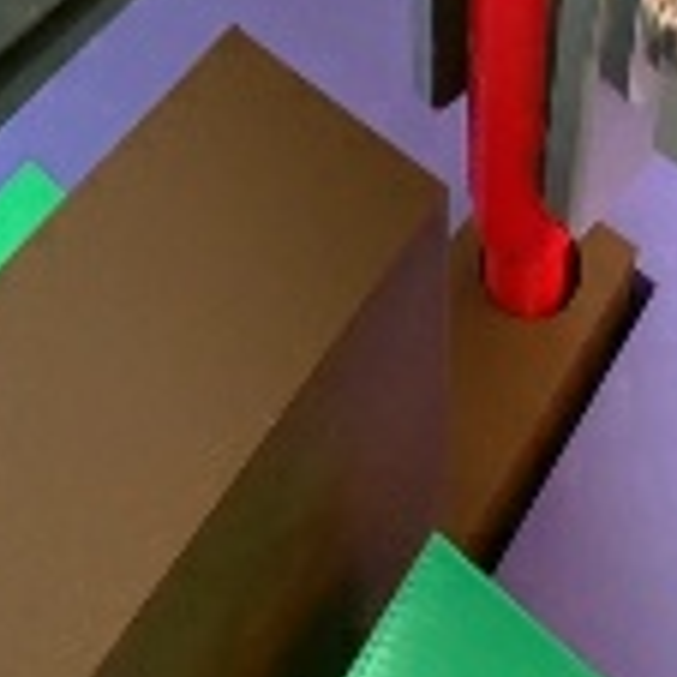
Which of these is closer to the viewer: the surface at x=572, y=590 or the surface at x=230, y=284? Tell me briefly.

That would be the surface at x=230, y=284.

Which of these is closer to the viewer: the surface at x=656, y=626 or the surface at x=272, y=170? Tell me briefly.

That would be the surface at x=272, y=170.

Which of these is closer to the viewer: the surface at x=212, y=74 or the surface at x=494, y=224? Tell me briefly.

That would be the surface at x=212, y=74.

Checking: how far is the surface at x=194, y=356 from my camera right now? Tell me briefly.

0.086m from the camera.

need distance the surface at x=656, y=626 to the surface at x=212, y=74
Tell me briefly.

It's about 0.101m.

